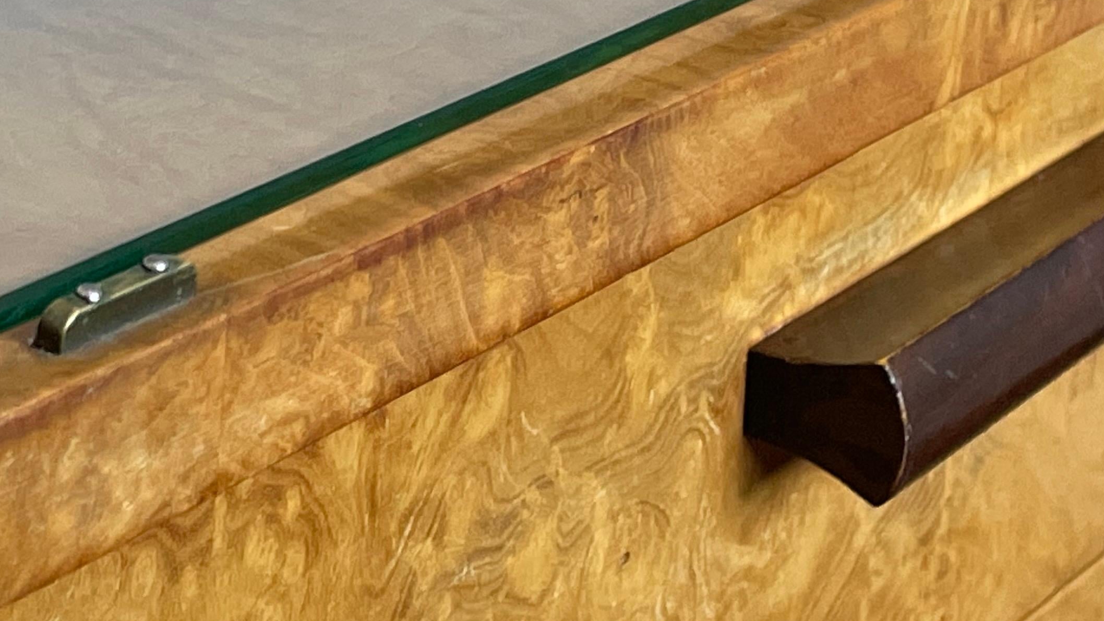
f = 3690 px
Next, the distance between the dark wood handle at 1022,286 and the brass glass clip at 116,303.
~16.7 centimetres.
